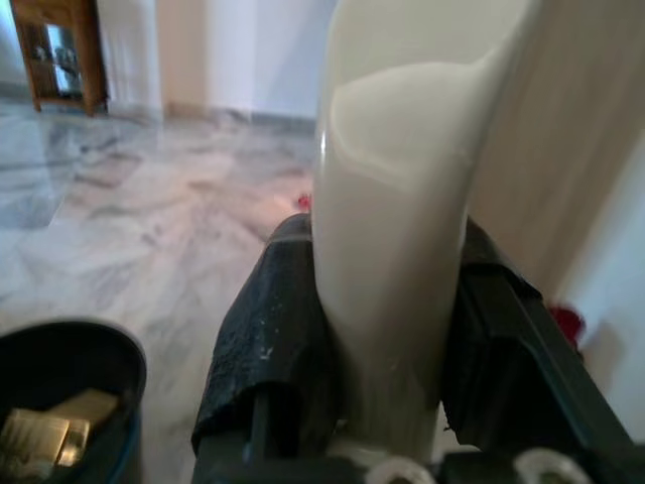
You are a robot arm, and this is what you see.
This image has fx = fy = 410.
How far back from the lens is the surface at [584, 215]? 85.5 cm
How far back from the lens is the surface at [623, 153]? 79.6 cm
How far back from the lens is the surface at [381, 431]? 7.1 cm
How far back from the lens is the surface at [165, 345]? 101.0 cm
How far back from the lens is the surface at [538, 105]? 76.4 cm
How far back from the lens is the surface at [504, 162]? 80.4 cm
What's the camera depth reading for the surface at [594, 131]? 78.0 cm
